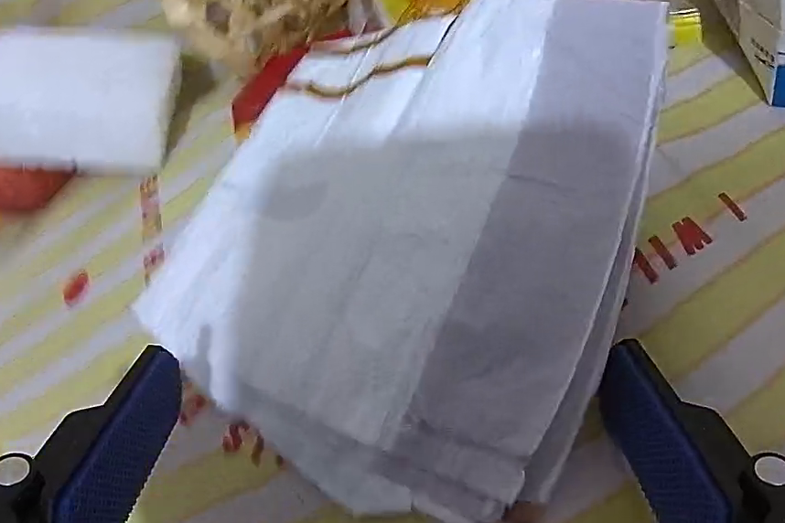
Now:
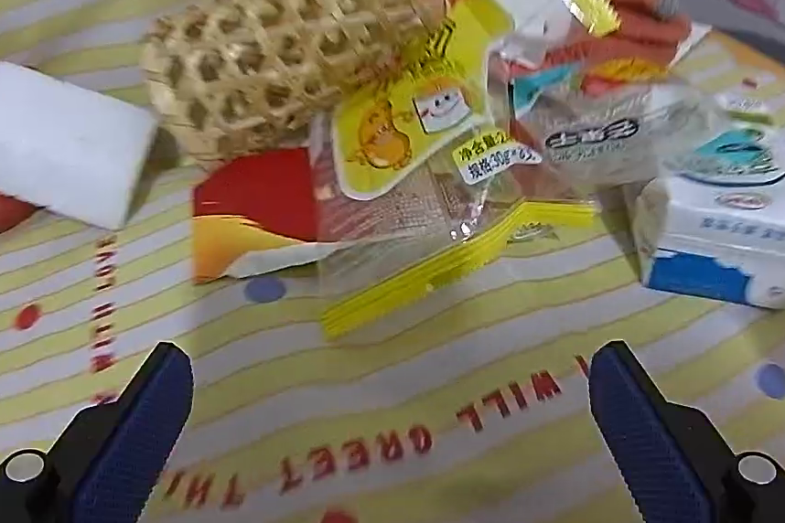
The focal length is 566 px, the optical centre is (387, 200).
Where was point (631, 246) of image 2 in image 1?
[743, 62]
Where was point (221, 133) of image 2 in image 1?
[250, 30]
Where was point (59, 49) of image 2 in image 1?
[62, 3]
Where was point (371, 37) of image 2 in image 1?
out of view
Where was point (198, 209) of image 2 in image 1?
[240, 122]
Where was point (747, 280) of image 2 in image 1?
out of view
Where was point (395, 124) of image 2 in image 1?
out of view
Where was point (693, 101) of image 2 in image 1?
out of view
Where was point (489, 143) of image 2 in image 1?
out of view
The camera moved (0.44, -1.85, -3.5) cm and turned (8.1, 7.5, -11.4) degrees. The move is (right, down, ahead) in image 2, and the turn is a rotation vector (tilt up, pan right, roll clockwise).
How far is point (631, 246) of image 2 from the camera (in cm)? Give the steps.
Same point in image 1: (743, 62)
Lens distortion: too large to triangulate
Depth ≈ 21.4 cm
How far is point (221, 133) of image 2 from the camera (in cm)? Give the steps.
Same point in image 1: (250, 30)
Lens distortion: too large to triangulate
Depth ≈ 24.8 cm
